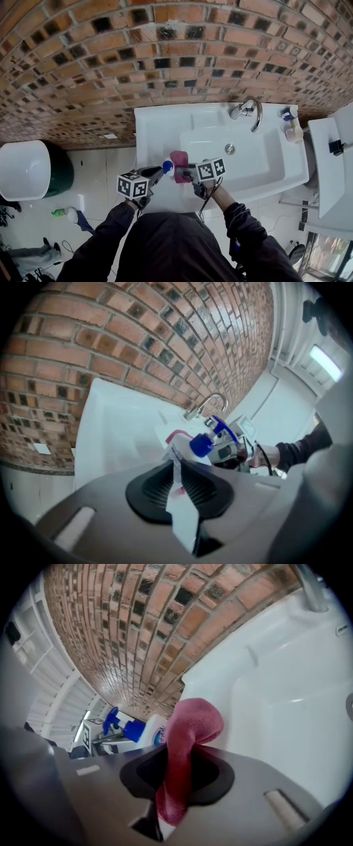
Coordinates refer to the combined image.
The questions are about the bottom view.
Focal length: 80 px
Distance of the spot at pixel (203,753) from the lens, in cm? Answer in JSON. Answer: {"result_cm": 7.1}
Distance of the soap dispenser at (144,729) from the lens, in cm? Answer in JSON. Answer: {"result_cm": 12.8}
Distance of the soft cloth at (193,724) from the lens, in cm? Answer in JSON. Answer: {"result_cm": 8.9}
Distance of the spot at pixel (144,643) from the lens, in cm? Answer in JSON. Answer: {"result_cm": 29.6}
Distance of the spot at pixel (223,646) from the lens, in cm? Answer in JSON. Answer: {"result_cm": 20.5}
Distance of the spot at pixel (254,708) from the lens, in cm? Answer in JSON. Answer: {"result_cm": 11.4}
